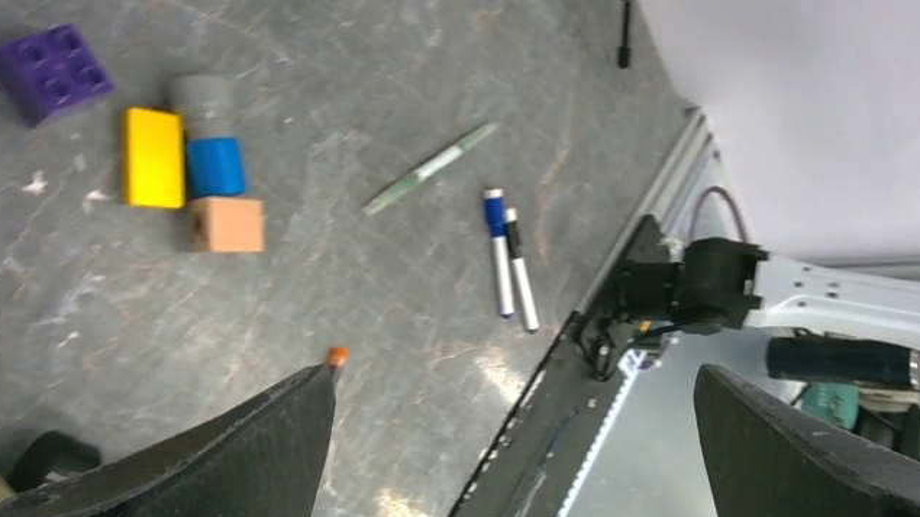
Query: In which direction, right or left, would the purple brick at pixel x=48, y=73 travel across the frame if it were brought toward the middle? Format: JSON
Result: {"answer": "right"}
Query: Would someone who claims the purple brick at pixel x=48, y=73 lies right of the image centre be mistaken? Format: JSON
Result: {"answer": "yes"}
